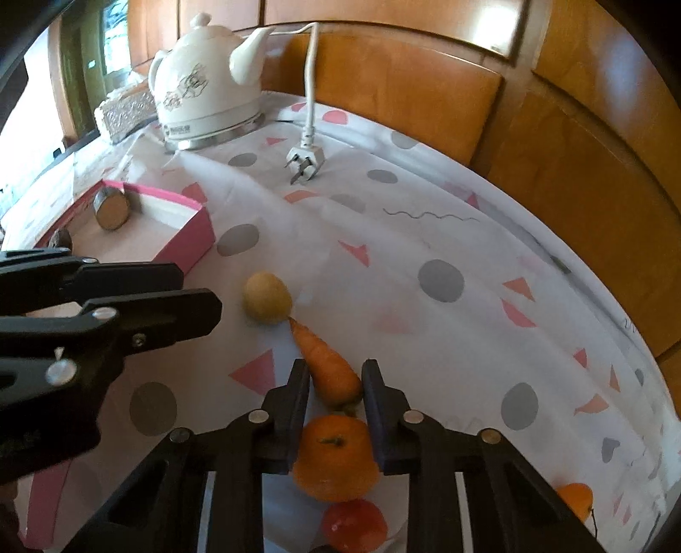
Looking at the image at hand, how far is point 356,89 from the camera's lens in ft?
0.828

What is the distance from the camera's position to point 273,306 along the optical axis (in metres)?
0.130

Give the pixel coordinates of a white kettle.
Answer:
(209, 81)

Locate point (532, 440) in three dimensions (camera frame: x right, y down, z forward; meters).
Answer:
(0.128, 0.093, 0.113)

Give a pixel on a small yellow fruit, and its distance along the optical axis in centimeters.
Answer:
(267, 297), 12.8 centimeters

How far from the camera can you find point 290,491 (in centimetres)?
9.6

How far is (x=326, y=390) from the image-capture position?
0.109 metres

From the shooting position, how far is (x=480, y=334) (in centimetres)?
14.6

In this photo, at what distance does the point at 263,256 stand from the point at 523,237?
24.1 centimetres

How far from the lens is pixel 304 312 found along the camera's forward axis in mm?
146

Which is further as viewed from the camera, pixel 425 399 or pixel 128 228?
pixel 128 228

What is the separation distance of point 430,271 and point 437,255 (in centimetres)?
1.2

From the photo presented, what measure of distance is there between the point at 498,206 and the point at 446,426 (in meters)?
0.216

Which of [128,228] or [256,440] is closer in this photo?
[256,440]

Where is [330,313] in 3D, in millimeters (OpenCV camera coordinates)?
(-2, 10, 147)

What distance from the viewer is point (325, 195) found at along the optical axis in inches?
8.14

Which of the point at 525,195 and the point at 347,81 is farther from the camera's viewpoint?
the point at 347,81

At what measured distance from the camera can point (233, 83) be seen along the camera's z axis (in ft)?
0.700

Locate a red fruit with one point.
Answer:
(354,525)

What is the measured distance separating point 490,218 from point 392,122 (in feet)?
0.535

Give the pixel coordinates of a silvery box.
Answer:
[124,113]

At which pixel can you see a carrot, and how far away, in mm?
[327, 370], 113 mm

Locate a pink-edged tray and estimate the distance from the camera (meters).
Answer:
[191,238], 0.141 meters
